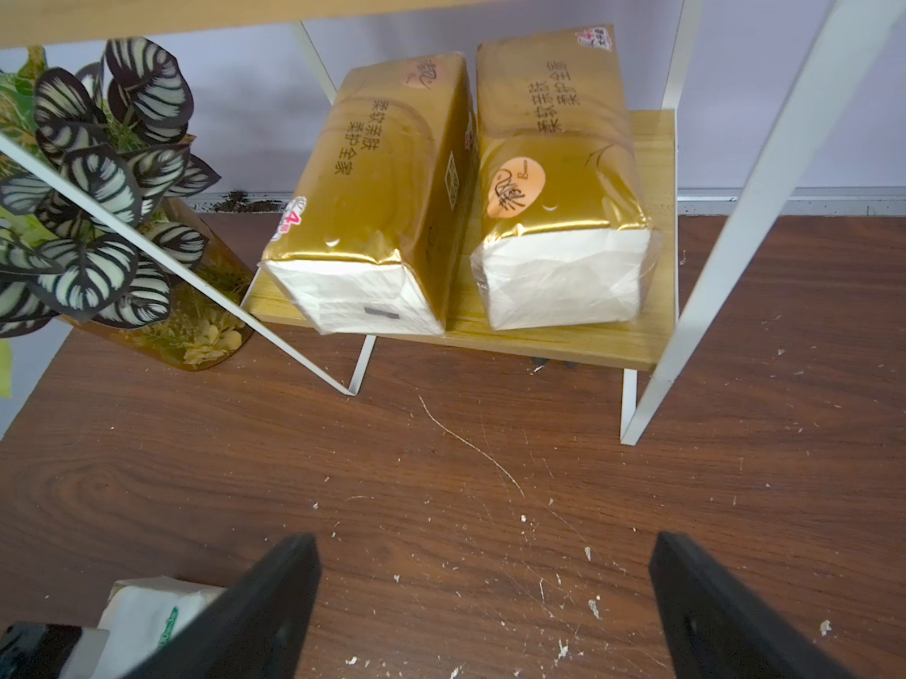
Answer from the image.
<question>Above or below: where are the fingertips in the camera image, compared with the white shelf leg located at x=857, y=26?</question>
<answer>below</answer>
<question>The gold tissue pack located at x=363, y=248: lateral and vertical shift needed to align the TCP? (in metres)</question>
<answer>left 0.051 and up 0.045</answer>
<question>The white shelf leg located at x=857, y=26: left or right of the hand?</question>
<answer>right</answer>
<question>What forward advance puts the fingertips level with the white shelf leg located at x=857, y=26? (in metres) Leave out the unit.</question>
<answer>0.029</answer>
